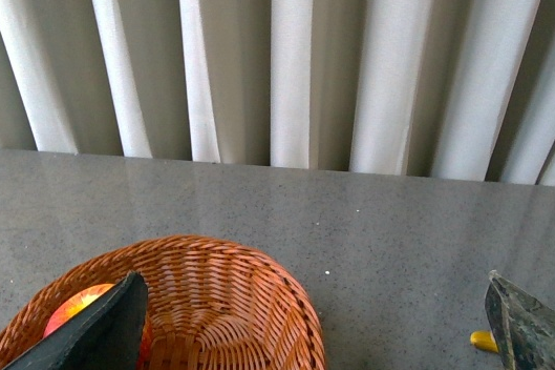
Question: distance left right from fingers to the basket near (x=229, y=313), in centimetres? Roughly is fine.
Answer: Left: 5 centimetres

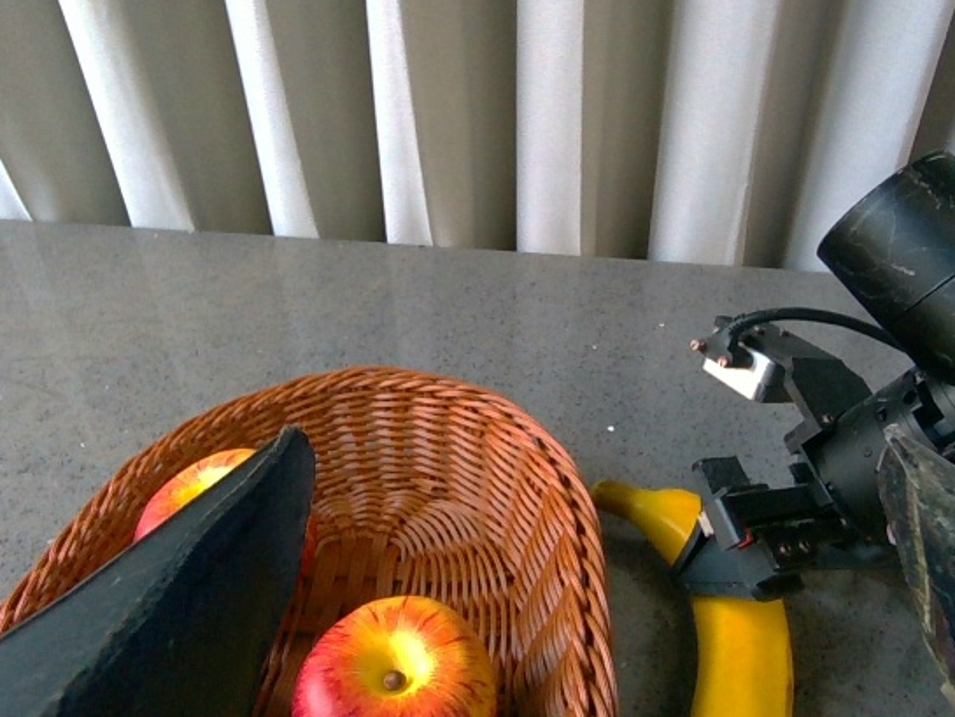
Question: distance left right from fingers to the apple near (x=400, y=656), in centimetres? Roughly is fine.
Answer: Left: 5 centimetres

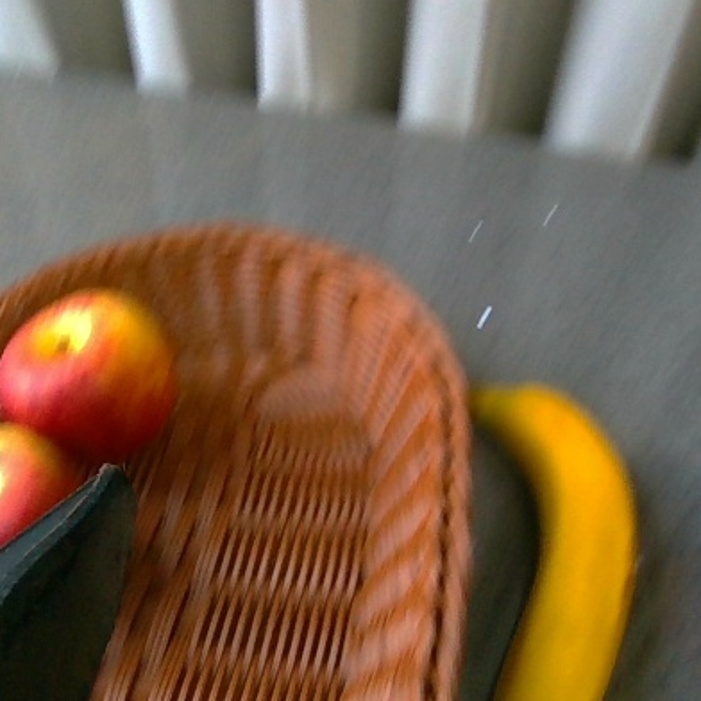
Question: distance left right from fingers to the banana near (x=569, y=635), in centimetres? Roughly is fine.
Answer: Right: 7 centimetres

